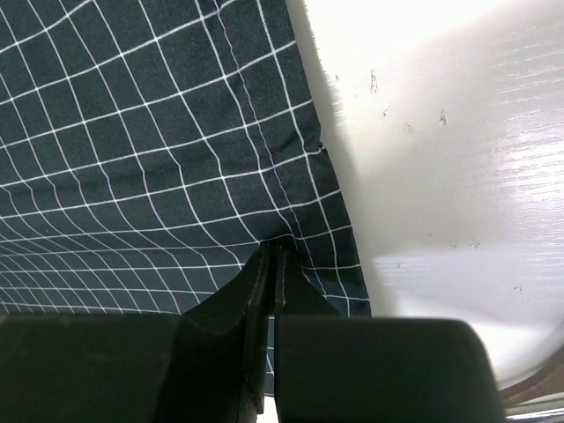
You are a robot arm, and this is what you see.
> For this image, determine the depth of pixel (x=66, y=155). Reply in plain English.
The z-distance from the camera to pixel (x=66, y=155) is 15.3 centimetres.
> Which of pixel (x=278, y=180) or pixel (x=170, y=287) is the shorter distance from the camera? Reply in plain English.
Out of pixel (x=278, y=180) and pixel (x=170, y=287), closest to the camera is pixel (x=278, y=180).
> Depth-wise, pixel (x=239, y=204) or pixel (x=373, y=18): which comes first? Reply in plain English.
Pixel (x=239, y=204) and pixel (x=373, y=18) differ in depth, and the closer of them is pixel (x=373, y=18).
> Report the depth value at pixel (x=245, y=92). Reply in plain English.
The z-distance from the camera to pixel (x=245, y=92) is 10.9 centimetres.
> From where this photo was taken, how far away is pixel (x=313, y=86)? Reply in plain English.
Pixel (x=313, y=86) has a depth from the camera of 10.5 centimetres.
